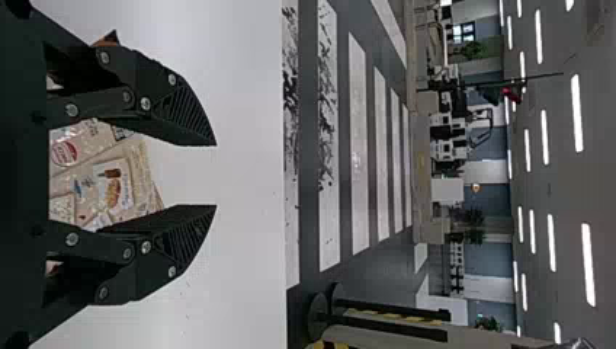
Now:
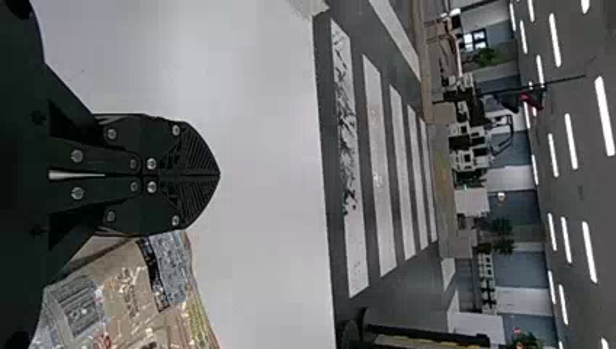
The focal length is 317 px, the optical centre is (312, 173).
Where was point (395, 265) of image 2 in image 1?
[368, 245]
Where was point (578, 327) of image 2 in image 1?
[535, 312]
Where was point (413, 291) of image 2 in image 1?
[384, 272]
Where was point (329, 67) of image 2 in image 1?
[312, 40]
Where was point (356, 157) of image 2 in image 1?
[336, 135]
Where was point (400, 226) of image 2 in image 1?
[375, 208]
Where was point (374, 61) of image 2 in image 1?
[360, 42]
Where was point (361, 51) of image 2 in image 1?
[347, 29]
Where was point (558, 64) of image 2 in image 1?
[540, 61]
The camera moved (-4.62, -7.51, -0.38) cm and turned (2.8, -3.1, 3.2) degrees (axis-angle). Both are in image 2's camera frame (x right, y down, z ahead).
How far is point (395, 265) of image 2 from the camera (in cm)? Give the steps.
Match in image 1: (368, 245)
Lens distortion: small
With the camera's turn undone = (368, 245) rotated by (-2.8, 3.1, -3.2) degrees = (391, 259)
Shift in y = 259 - 265 = -6 px, too small to triangulate
Depth by eye: about 345.8 cm
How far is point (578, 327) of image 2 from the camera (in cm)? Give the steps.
Match in image 1: (535, 312)
Lens distortion: small
With the camera's turn undone = (535, 312) rotated by (-2.8, 3.1, -3.2) degrees = (576, 323)
Shift in y = 323 - 327 = -4 px, too small to triangulate
Depth by eye: about 831.0 cm
